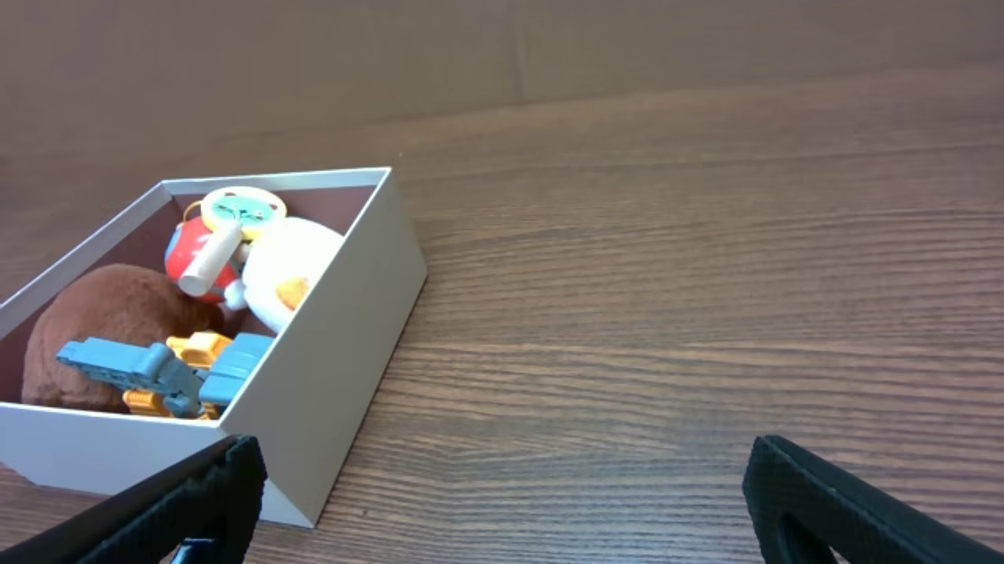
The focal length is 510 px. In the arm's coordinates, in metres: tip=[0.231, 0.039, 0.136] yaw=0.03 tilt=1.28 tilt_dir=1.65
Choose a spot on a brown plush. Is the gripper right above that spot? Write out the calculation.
Brown plush: pixel (123, 306)
Going straight down, the gripper lands: below the image
Offset right in the image ≈ -0.226 m
Offset up in the image ≈ 0.153 m
Image right, in the arm's axes = (cos(yaw), sin(yaw)) = (cos(0.03), sin(0.03)) = (1.000, 0.030)
Image up, in the arm's axes = (-sin(yaw), cos(yaw)) = (-0.030, 1.000)
Move = offset right * image right + offset up * image up = -0.226 * (1.000, 0.030) + 0.153 * (-0.030, 1.000) = (-0.231, 0.146) m
Target = tip + move = (0.231, 0.039) + (-0.231, 0.146) = (0.000, 0.185) m
Length of the move = sqrt((-0.231)^2 + 0.146^2) = 0.273 m
Lined up (within 0.02 m)? 0.273 >= 0.02, so no
